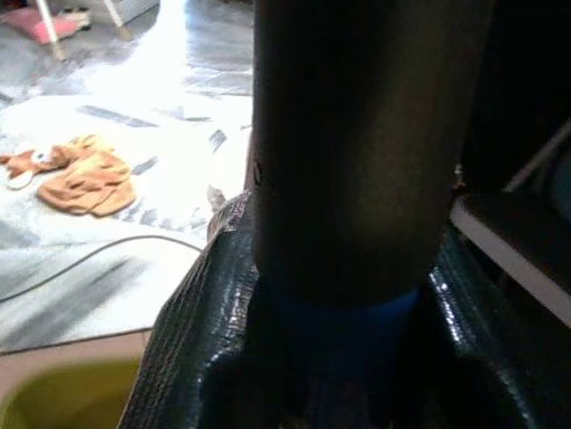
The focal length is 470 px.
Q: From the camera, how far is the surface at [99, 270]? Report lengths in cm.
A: It's roughly 120.7 cm from the lens.
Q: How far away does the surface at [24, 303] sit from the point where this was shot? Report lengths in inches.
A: 42.8 in.
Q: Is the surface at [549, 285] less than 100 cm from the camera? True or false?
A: true
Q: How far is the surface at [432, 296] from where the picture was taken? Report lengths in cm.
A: The depth is 6.3 cm.
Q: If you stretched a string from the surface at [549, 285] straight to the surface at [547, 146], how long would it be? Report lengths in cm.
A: It comes to 39.9 cm.
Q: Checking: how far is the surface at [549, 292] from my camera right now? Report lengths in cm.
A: Close to 82.9 cm.
